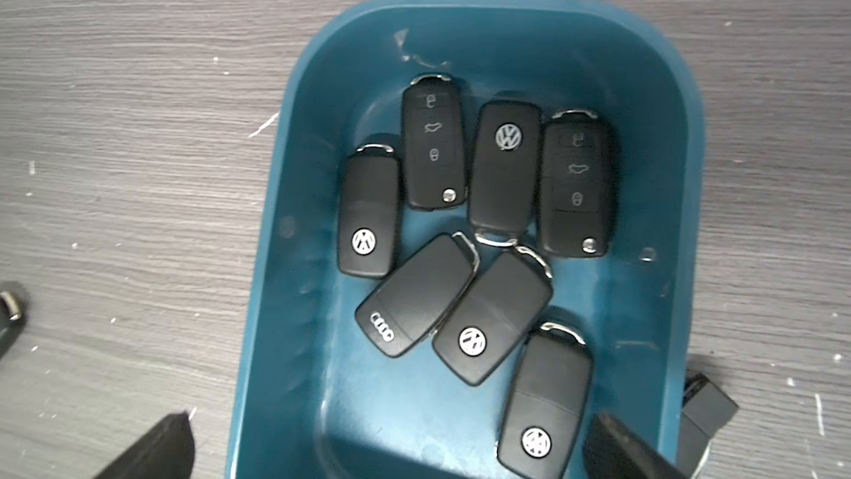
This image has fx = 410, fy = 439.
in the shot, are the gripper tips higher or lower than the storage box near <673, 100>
The gripper tips are lower in the shot.
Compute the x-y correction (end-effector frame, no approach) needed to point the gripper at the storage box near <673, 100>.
The horizontal and vertical correction to target the storage box near <673, 100> is 10cm to the right and 5cm up.
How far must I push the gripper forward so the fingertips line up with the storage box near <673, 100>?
Measured along the approach axis, the fingertips are short of the storage box near <673, 100> by 9cm.
